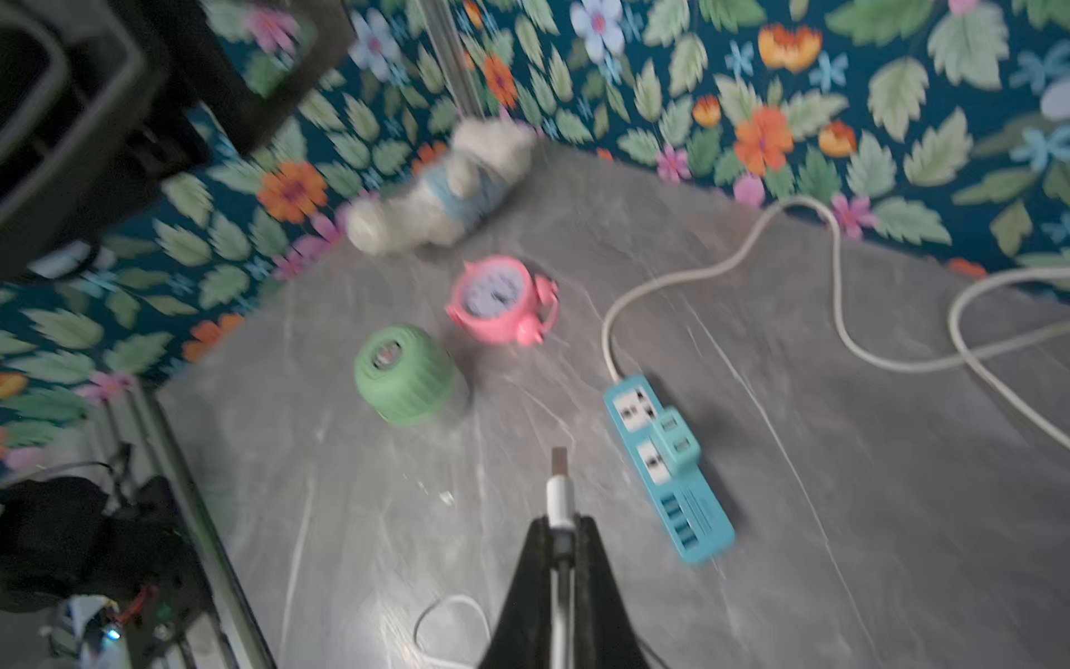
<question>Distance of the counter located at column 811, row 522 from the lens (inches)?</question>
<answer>about 12.9 inches</answer>
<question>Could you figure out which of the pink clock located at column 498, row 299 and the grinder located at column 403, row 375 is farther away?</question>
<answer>the pink clock</answer>
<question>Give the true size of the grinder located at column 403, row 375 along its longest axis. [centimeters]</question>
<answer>about 12.4 centimeters</answer>
